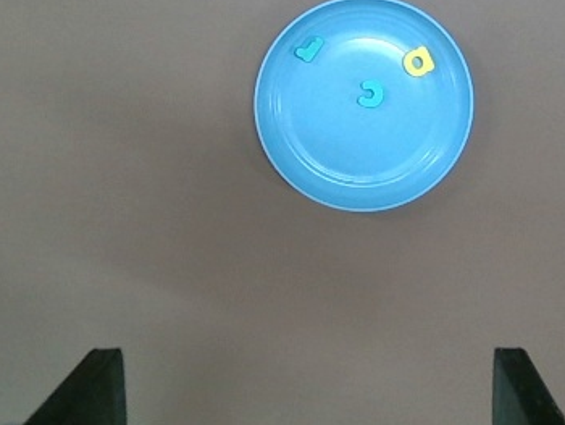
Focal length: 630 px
In the plane at right angles to the fingers, the tool must move to align with the blue plate at column 365, row 94 by 2.4 centimeters right and 5.3 centimeters up.
Along where the gripper points, the separation between its tips and the blue plate at column 365, row 94 is 42.5 centimeters.
